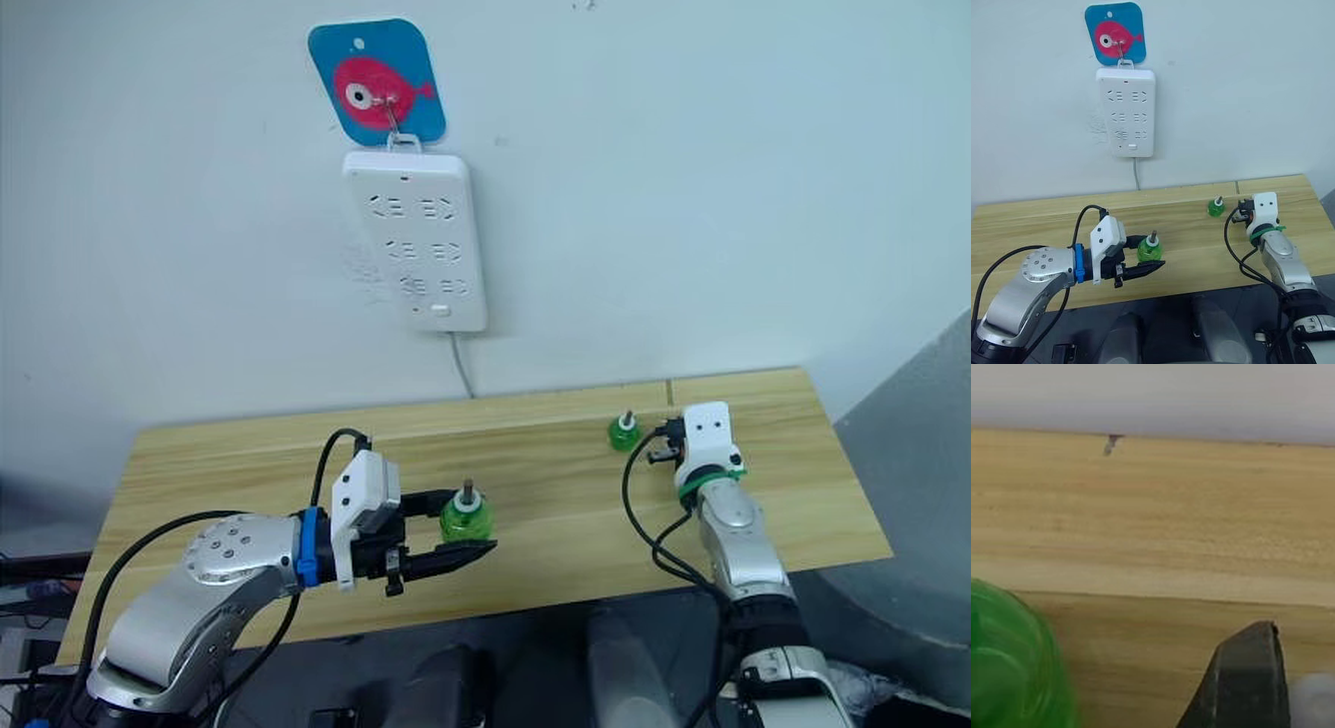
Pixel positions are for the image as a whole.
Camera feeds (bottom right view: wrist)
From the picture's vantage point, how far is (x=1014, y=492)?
217 millimetres

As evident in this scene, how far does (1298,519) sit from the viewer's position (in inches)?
7.99

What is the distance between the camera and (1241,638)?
0.286 feet

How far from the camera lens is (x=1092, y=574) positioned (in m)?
0.194

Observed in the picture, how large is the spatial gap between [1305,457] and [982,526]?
0.101m

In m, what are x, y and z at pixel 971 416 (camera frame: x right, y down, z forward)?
(-0.060, -0.044, 0.247)

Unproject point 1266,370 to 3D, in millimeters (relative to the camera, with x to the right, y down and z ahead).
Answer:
(36, -56, 218)

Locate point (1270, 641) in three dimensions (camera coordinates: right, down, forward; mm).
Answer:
(15, 12, 86)

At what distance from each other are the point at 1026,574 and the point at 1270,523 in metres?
0.071

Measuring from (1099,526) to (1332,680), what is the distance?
0.127 meters

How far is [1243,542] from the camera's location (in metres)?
0.198

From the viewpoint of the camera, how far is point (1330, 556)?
192 millimetres

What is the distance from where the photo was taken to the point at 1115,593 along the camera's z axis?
188 mm

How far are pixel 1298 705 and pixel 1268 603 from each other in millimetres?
98

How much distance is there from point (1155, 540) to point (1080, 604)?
2.9 cm

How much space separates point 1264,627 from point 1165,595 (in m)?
0.098

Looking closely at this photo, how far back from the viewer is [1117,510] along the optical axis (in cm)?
21.0

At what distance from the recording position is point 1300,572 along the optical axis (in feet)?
0.620
